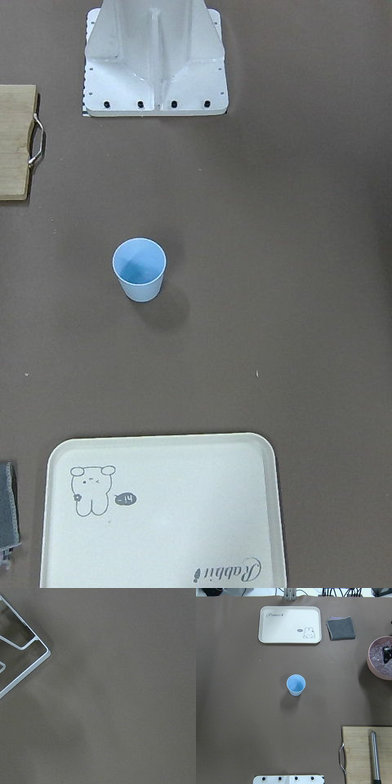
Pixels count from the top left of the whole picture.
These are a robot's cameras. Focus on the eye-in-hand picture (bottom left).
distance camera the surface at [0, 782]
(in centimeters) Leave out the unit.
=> 38.7
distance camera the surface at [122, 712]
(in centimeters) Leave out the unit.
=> 39.1
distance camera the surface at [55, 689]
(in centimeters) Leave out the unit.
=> 40.3
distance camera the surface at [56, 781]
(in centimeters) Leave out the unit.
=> 38.1
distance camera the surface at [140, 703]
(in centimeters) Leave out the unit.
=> 39.1
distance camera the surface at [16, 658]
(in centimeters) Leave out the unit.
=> 41.4
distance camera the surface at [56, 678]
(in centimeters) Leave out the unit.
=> 40.6
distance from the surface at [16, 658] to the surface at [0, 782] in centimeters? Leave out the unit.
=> 16.3
